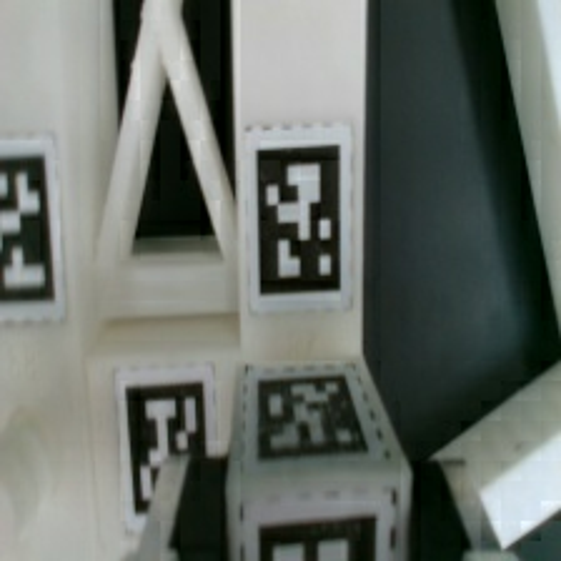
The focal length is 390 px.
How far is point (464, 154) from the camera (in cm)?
18.7
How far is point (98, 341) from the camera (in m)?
0.10
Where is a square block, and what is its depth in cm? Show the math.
Position in the image: (296, 194)
Edges: (249, 219), (349, 218)
Size in pixels = √((349 − 249)² + (219 − 218)²) = 100 px
Actual size ≈ 2.3 cm
Depth = focal length × actual size ÷ size in pixels = 390 × 2.3 ÷ 100 = 9.0 cm
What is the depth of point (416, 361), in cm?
19.9
